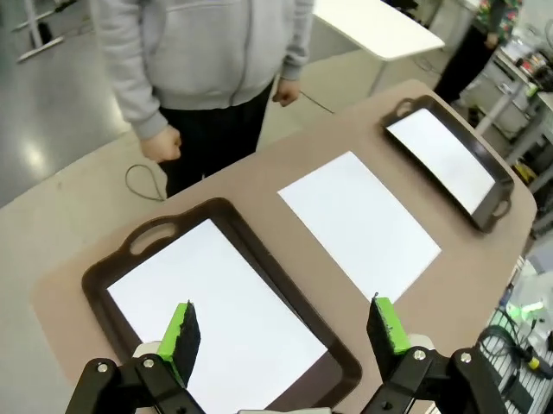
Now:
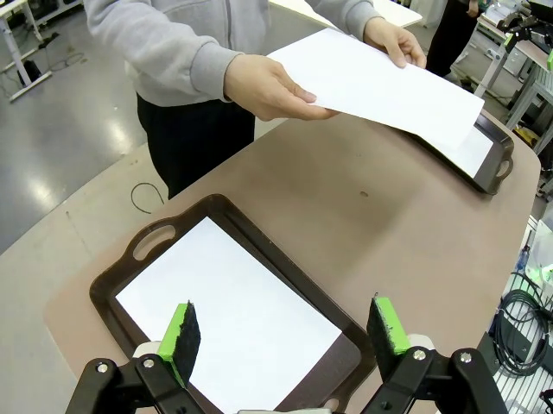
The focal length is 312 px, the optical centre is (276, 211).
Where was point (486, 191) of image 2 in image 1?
[482, 229]
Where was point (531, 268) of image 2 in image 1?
[512, 306]
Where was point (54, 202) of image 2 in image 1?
[47, 171]
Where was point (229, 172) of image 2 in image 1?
[235, 176]
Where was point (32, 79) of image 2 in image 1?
[43, 42]
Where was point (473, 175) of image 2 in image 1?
[471, 211]
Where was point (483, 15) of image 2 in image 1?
[502, 50]
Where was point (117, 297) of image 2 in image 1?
[108, 289]
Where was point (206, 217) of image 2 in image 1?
[208, 219]
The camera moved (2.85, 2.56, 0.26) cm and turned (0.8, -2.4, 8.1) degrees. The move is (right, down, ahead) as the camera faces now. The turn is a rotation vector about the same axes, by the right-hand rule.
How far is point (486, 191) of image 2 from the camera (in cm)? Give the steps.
Same point in image 1: (482, 229)
Lens distortion: too large to triangulate
Depth by eye ~ 58.5 cm
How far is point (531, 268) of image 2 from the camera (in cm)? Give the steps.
Same point in image 1: (512, 306)
Lens distortion: too large to triangulate
Depth by eye ~ 66.7 cm
